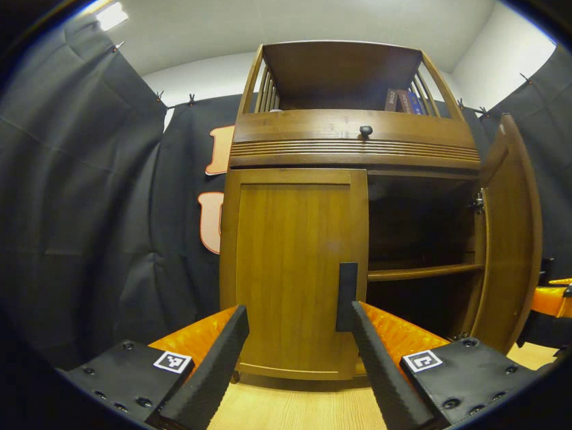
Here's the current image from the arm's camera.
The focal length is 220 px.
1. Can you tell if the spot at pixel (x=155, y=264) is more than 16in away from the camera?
yes
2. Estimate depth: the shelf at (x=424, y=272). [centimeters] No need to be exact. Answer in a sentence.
From the lens, the shelf at (x=424, y=272) is about 36cm away.
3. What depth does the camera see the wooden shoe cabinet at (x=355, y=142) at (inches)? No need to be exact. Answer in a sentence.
The estimated depth of the wooden shoe cabinet at (x=355, y=142) from the camera is 16in.
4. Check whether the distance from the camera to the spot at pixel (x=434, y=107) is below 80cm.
yes
